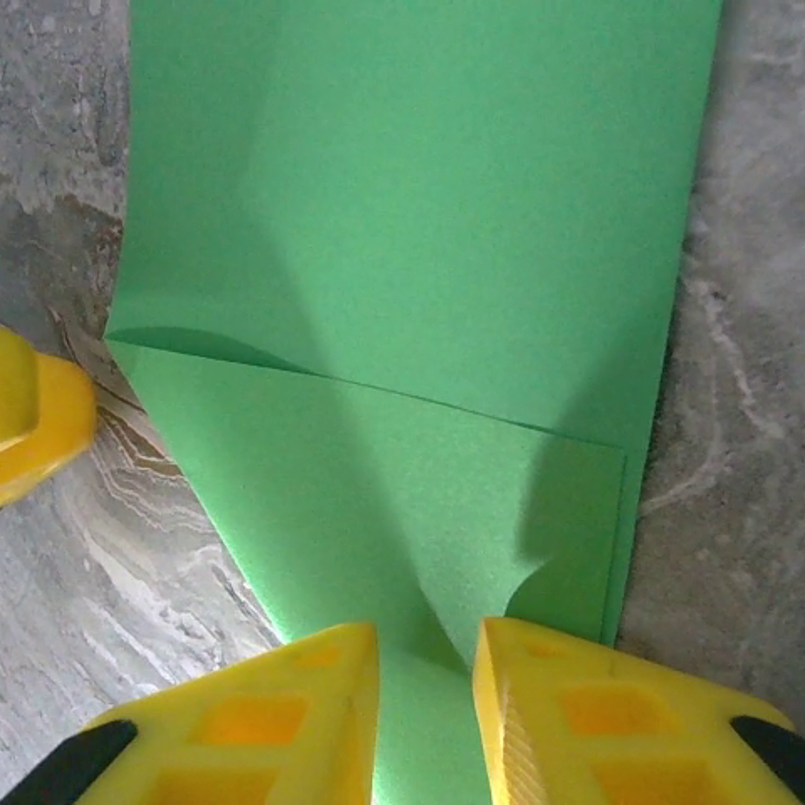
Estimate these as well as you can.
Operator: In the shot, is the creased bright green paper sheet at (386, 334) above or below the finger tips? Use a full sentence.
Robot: In the shot, the creased bright green paper sheet at (386, 334) is above the finger tips.
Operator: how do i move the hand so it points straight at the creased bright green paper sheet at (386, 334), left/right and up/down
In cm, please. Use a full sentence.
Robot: To line the gripper up with the creased bright green paper sheet, it should move 0.7 cm to the left and 4.1 cm up.
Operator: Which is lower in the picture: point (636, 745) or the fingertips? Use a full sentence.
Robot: In the picture, point (636, 745) appears lower than the fingertips.
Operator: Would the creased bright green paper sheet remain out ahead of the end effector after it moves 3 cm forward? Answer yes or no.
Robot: No.
